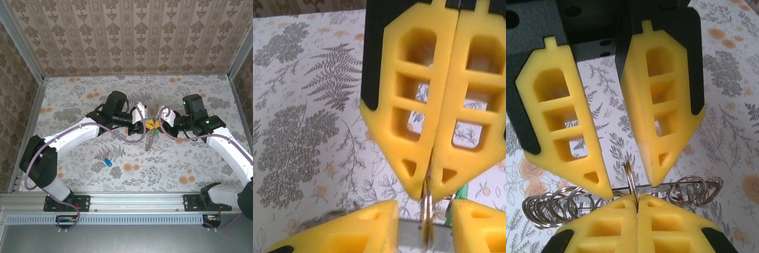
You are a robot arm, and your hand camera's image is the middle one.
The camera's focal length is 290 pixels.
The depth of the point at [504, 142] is 3.1 inches.
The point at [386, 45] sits 3.2 inches from the camera.
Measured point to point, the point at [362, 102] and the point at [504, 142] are 1.7 inches apart.
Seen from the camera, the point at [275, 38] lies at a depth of 22.0 inches.
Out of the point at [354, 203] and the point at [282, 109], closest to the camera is the point at [354, 203].
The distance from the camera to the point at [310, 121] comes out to 16.4 inches.
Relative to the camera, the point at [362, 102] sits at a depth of 3.5 inches.
